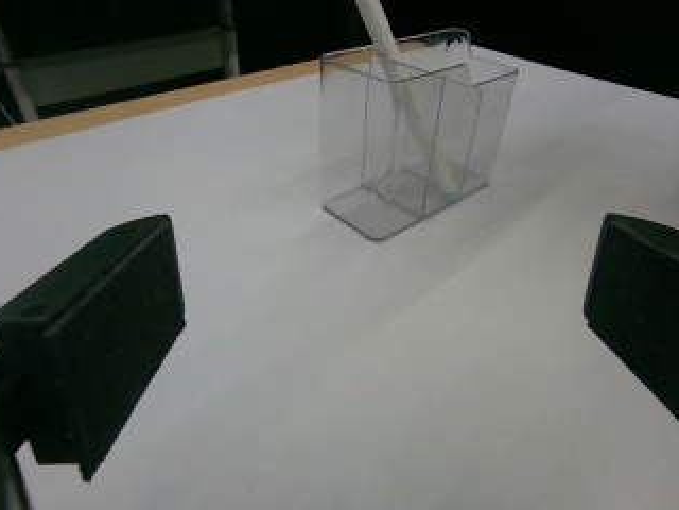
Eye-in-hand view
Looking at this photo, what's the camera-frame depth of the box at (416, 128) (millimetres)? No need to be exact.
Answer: 262 millimetres.
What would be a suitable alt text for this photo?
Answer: A clear plastic holder with a white stick in it stands on a white surface, between two dark gripper fingers.
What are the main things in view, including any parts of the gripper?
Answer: Clear divided holder, white stick, white-covered table, two dark gripper fingers
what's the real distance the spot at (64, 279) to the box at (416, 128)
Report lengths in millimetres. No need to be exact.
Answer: 224 millimetres.
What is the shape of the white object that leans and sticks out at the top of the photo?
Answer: Long, thin and rod-like
